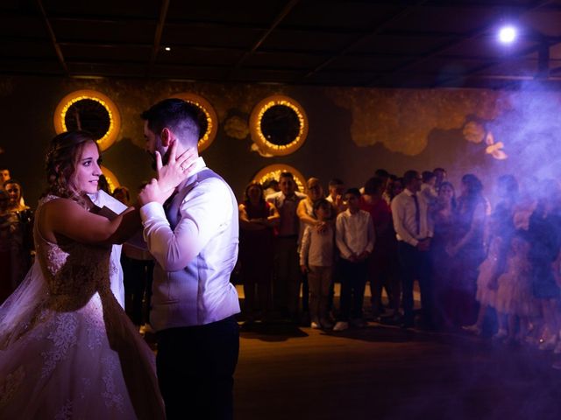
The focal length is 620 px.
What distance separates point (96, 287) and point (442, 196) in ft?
15.1

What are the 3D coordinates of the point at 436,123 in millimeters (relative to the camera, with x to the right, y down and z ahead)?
(2787, -1547, 11047)

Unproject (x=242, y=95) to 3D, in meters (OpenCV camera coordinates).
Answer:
(-0.64, -1.93, 10.42)

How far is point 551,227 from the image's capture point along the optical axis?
203 inches

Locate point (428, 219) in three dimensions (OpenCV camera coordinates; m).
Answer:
(1.51, 0.09, 6.29)

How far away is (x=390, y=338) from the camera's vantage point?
19.2ft

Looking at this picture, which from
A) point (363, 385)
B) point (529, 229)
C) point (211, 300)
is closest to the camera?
point (211, 300)

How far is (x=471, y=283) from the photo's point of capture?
20.0ft

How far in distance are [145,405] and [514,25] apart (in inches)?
268

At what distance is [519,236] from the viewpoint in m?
5.39

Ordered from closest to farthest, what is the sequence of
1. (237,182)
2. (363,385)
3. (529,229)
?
(363,385), (529,229), (237,182)

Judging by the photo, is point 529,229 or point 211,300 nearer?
point 211,300

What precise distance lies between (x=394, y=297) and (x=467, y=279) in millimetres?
1017

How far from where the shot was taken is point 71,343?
7.70 feet

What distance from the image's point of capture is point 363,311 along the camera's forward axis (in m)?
7.39

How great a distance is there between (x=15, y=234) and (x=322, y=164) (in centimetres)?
576

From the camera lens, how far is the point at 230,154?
10406 millimetres

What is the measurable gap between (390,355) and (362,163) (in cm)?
610

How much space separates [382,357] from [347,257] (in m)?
1.52

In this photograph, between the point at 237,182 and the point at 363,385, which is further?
the point at 237,182

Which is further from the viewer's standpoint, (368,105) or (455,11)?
(368,105)

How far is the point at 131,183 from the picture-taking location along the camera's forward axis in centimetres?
1009

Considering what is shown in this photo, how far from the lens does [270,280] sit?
267 inches
